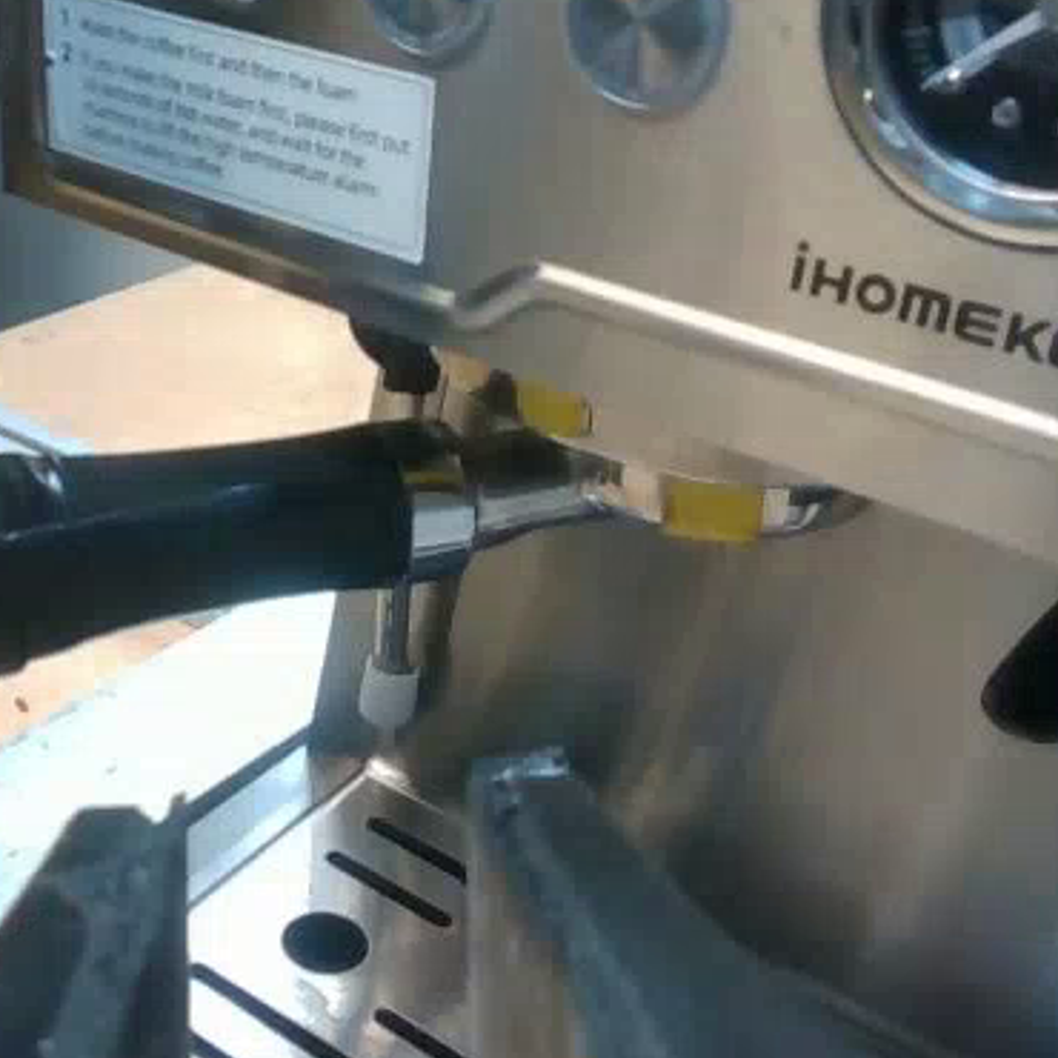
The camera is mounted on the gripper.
Measured from the camera, the closer of the drip tray and the white label at (307, 138) is the white label.
The white label at (307, 138) measures 0.025 m across.
